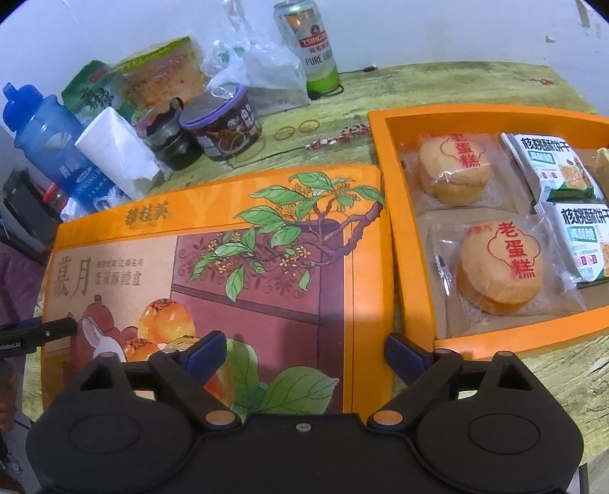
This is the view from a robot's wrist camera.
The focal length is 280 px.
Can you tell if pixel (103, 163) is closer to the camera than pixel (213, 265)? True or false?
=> False
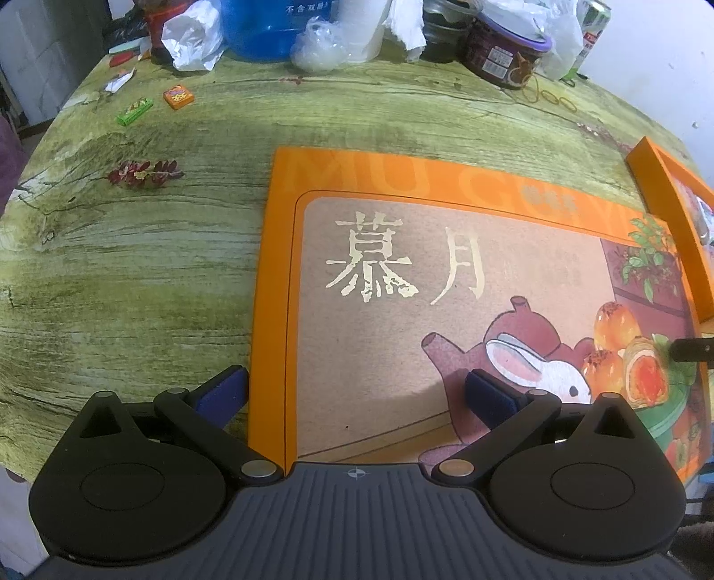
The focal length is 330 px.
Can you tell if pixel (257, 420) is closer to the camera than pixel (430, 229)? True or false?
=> True
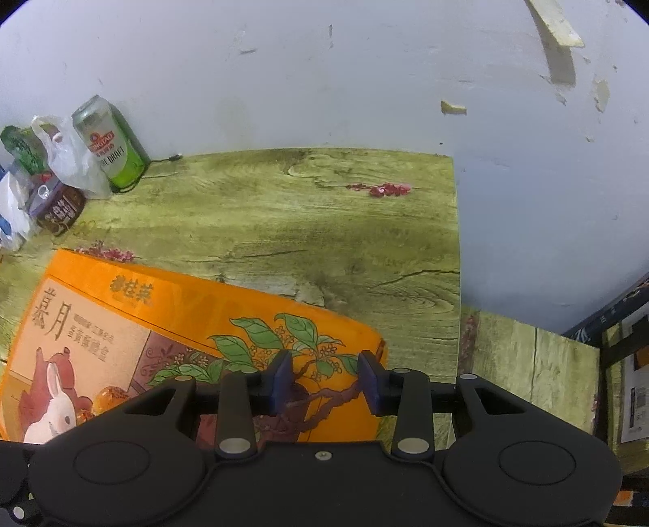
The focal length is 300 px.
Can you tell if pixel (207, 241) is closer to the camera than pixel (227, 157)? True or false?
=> True
